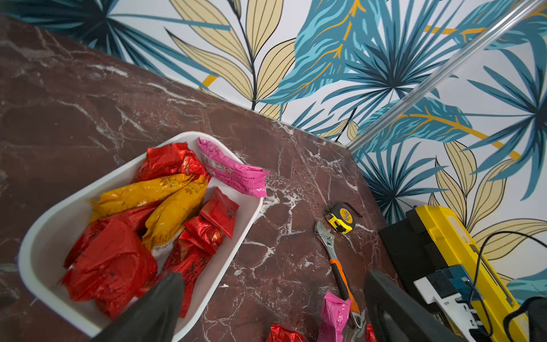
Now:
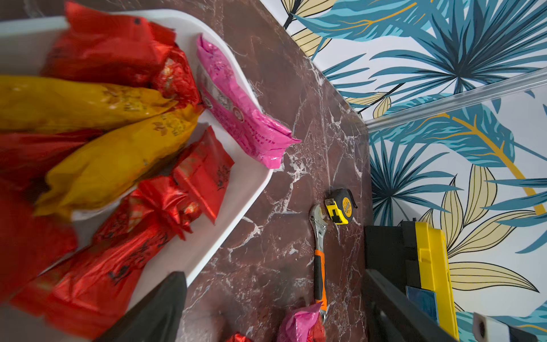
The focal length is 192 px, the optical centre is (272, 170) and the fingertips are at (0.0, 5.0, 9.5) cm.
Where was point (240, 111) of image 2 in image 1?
[229, 168]
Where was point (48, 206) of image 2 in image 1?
[146, 239]
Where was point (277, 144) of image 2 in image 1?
[257, 178]
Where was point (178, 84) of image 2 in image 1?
[192, 168]
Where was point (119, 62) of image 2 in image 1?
[165, 165]
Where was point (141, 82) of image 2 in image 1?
[173, 172]
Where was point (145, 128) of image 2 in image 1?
[181, 193]
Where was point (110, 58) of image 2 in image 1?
[161, 165]
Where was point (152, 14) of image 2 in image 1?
[174, 139]
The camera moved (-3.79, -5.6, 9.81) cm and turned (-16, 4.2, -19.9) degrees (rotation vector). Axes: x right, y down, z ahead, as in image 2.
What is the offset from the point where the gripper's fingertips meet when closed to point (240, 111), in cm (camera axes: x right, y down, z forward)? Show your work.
Match in image 1: (229, 168)
Lens distortion: small, but non-square pixels can throw off triangulation
Depth ≈ 17.1 cm
Right of the camera ≈ -2.9 cm
Down from the camera ≈ -4.9 cm
Offset = (right, down, depth) - fingertips = (-2.9, -4.9, 17.1) - (0.0, 5.0, 9.5) = (-2.9, -9.9, 7.6) cm
If I closed now, would that point be between the fingertips? no
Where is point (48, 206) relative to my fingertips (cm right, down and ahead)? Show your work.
Match in image 1: (146, 239)
Lens distortion: small
Corrected for the turn = (146, 239) rotated by (16, -4.2, 19.9) degrees = (122, 136)
Parallax in x = 122 - 48 = 74 px
Pixels from centre = 122 - 272 = -150 px
Depth = (focal length * move right - pixels from centre * move ahead) / parallax = (192 * (-3.79) - (-150) * 9.81) / 74 = (-727.68 - (-1471.5)) / 74 = 743.82 / 74 = 10.1 cm
Right of the camera = (x - centre x) * depth / focal length = (48 - 272) * 10.1 / 192 = -11.8 cm
Down from the camera = (y - centre y) * depth / focal length = (206 - 170) * 10.1 / 192 = 1.9 cm
Offset = (right, down, depth) - fingertips = (-11.8, 1.9, 10.1) - (0.0, 5.0, 9.5) = (-11.8, -3.1, 0.6) cm
If I closed now, would that point be between the fingertips? no
